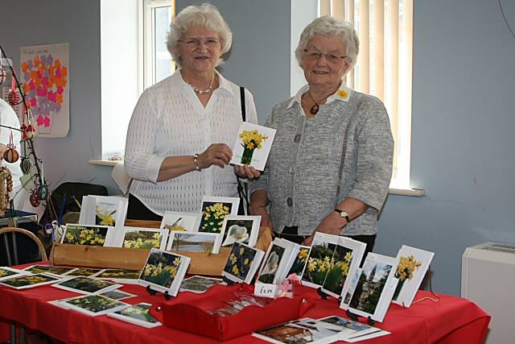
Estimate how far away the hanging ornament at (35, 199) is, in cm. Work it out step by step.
Edge pixels: (32, 191), (37, 207)
True size ≈ 7.9 cm
Size in the image = sqrt((37 - 32)^2 + (207 - 191)^2) = 17 px
Focal length ≈ 680 px
Distance = focal length * true size / size in the image = 680 * 7.9 / 17 = 316.0 cm
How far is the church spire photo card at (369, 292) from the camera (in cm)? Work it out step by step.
Edge pixels: (386, 256), (364, 317)
True size ≈ 17.1 cm
Size in the image = sqrt((386 - 364)^2 + (317 - 256)^2) = 65 px
Distance = focal length * true size / size in the image = 680 * 17.1 / 65 = 178.9 cm
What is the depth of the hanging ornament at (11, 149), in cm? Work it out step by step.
Edge pixels: (12, 131), (3, 159)
True size ≈ 13.1 cm
Size in the image = sqrt((12 - 3)^2 + (159 - 131)^2) = 29 px
Distance = focal length * true size / size in the image = 680 * 13.1 / 29 = 307.2 cm
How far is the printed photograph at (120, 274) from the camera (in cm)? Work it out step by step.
Edge pixels: (98, 273), (139, 274)
True size ≈ 13.5 cm
Size in the image = sqrt((139 - 98)^2 + (274 - 273)^2) = 41 px
Distance = focal length * true size / size in the image = 680 * 13.5 / 41 = 223.9 cm
